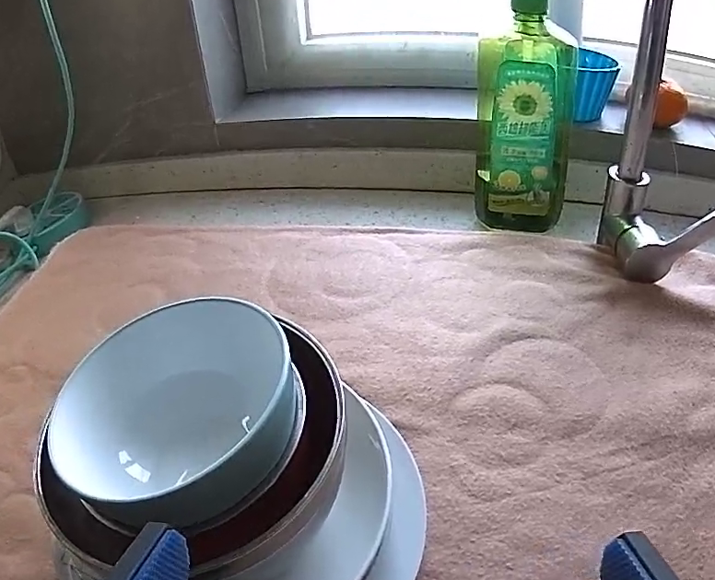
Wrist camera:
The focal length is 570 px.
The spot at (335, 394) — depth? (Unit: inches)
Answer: 8.8 inches
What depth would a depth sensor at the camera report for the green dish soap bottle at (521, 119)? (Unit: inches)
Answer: 19.1 inches
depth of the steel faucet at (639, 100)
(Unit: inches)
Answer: 15.4 inches
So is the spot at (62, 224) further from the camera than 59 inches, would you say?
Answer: no
